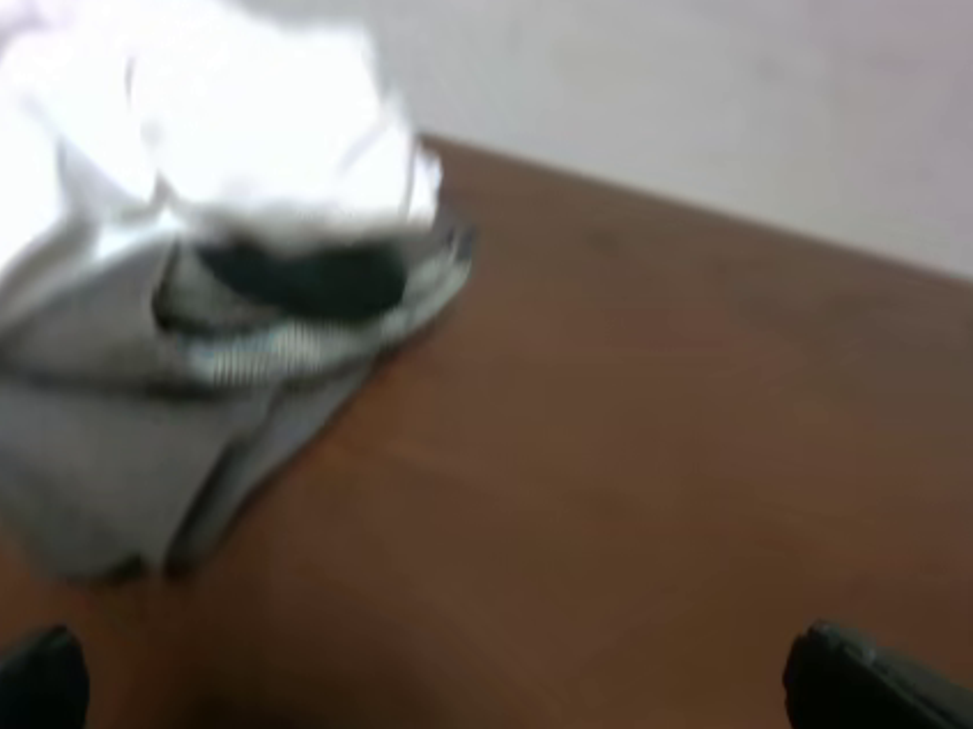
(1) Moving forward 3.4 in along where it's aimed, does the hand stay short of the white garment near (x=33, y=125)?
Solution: Yes
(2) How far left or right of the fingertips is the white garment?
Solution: 4 in to the left
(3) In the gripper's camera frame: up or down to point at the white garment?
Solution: Up
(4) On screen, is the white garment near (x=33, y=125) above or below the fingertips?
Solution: Above
